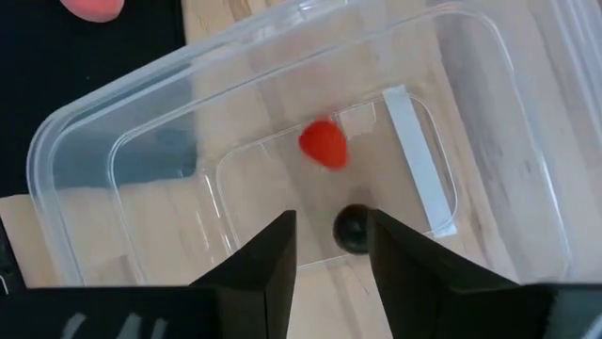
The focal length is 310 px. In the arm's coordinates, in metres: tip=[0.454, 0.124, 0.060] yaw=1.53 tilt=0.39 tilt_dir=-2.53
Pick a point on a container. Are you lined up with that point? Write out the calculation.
Container: at (281, 161)
Going straight down, the gripper lands at: (352, 199)
Offset right in the picture ≈ -0.041 m
Offset up in the picture ≈ 0.021 m
Picture right, in the arm's axes = (cos(yaw), sin(yaw)) = (cos(1.53), sin(1.53)) = (0.041, 0.999)
Picture up, in the arm's axes = (-sin(yaw), cos(yaw)) = (-0.999, 0.041)
Move = offset right × picture right + offset up × picture up = -0.041 × (0.041, 0.999) + 0.021 × (-0.999, 0.041) = (-0.023, -0.040) m
Target = tip + move = (0.454, 0.124) + (-0.023, -0.040) = (0.431, 0.084) m
Distance to move = √((-0.023)² + (-0.040)²) = 0.046 m
Lined up (within 0.02 m)? 0.046 ≥ 0.02, so no
